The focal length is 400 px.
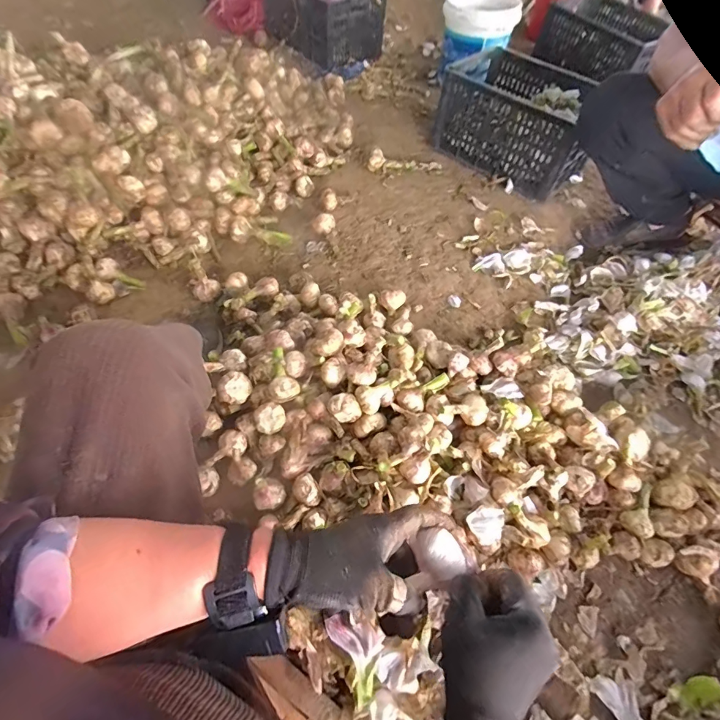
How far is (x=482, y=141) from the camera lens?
1212 mm

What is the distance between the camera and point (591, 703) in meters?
0.553

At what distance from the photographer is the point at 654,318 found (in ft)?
2.836

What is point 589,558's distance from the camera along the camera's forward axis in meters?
0.620

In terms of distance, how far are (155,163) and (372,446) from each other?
90.2 cm

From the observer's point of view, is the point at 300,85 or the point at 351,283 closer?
the point at 351,283

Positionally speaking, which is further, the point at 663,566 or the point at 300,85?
the point at 300,85

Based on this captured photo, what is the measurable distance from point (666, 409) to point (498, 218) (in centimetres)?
62.8

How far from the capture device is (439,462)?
68.8cm

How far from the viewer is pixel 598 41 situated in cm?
144.8

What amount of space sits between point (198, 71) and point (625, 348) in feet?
4.598

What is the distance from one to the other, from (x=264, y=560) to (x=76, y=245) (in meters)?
0.938

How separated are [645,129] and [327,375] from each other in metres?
0.805

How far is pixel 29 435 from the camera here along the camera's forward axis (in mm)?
332

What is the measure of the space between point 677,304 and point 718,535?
1.512 ft

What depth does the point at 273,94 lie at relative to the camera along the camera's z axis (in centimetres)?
120.2

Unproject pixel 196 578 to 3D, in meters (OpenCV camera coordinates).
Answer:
(-0.118, 0.158, 0.287)

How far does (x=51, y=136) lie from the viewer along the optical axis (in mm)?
945

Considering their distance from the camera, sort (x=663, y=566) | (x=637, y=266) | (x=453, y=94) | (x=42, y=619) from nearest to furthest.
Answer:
(x=42, y=619) < (x=663, y=566) < (x=637, y=266) < (x=453, y=94)

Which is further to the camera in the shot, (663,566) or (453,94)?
(453,94)

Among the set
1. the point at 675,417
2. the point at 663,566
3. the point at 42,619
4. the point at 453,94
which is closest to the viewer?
the point at 42,619

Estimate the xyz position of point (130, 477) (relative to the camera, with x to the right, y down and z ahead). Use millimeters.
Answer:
(-200, 103, 346)

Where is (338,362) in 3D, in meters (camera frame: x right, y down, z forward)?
(-0.038, 0.004, 0.718)
